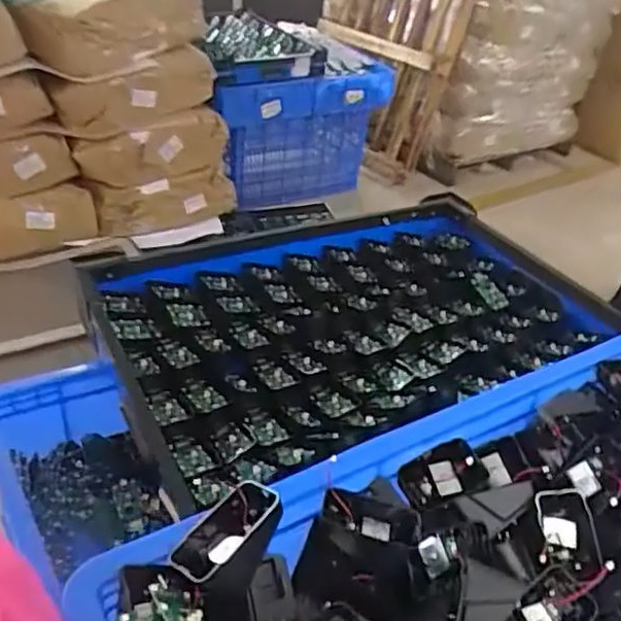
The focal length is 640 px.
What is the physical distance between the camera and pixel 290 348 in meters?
0.80

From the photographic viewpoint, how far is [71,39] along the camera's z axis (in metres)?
2.08

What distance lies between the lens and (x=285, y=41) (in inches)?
100.59

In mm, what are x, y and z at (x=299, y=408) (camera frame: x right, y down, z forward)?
(-13, 113, 733)

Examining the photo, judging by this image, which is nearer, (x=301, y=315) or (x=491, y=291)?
(x=301, y=315)

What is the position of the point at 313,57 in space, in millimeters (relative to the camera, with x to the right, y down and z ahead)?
(14, -1006, 2600)

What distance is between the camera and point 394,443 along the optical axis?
48.5 cm

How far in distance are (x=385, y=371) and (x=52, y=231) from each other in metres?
1.61

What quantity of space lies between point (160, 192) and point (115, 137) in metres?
0.23

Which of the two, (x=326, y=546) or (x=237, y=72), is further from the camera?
(x=237, y=72)

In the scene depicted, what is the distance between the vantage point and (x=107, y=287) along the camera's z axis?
0.78m

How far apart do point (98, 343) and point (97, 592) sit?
1.285 feet

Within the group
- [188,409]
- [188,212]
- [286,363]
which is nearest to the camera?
[188,409]

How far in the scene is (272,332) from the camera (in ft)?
2.67

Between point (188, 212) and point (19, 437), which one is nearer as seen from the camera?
point (19, 437)

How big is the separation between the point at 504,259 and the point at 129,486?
640 millimetres

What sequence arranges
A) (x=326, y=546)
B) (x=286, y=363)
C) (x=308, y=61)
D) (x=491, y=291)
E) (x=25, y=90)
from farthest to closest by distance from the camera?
(x=308, y=61), (x=25, y=90), (x=491, y=291), (x=286, y=363), (x=326, y=546)

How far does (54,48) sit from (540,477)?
2121mm

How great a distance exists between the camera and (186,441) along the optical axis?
0.67 m

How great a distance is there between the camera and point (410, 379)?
30.49 inches

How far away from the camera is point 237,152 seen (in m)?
2.48

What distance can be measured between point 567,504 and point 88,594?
351 mm

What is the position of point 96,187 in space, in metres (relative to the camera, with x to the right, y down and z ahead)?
(-0.702, -0.400, 2.149)
